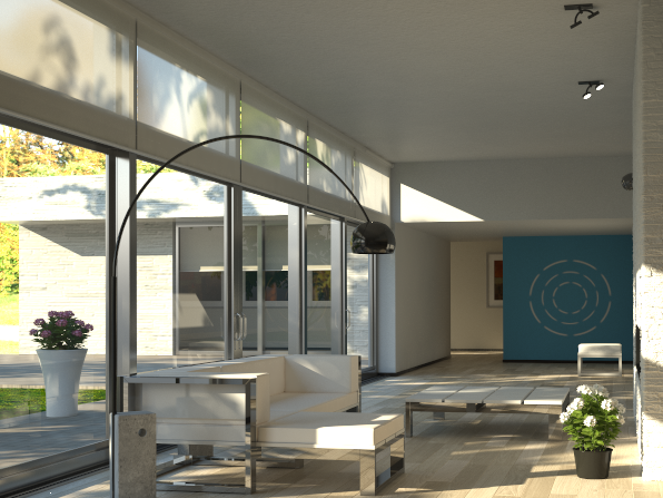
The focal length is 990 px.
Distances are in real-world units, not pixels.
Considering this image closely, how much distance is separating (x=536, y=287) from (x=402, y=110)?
744 centimetres

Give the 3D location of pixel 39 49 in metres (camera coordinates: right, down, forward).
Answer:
(-1.63, -1.11, 5.76)

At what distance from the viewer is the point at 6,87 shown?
5.45 meters

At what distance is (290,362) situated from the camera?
7627mm

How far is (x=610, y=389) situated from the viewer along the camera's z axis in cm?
1166

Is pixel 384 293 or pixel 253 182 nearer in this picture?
pixel 253 182

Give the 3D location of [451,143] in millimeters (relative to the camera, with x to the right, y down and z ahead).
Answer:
(1501, -1323, 12355)

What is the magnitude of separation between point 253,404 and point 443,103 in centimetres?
517

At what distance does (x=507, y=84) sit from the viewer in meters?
8.99

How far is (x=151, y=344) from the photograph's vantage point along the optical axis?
712 centimetres

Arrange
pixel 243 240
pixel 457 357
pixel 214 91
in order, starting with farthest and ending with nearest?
pixel 457 357, pixel 243 240, pixel 214 91

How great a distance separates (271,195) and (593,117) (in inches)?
144

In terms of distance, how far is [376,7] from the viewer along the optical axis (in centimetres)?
673

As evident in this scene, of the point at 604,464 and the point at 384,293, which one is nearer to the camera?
the point at 604,464

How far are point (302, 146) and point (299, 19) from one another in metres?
3.27

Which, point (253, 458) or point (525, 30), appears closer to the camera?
point (253, 458)

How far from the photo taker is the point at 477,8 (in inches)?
264

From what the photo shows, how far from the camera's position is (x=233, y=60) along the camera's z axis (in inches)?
326

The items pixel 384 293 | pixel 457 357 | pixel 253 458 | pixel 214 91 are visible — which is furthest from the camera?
pixel 457 357

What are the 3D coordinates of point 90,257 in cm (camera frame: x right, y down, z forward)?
(-155, 6, 653)

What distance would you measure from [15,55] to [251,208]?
372cm

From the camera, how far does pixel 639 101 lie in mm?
6363

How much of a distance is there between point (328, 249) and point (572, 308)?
658cm
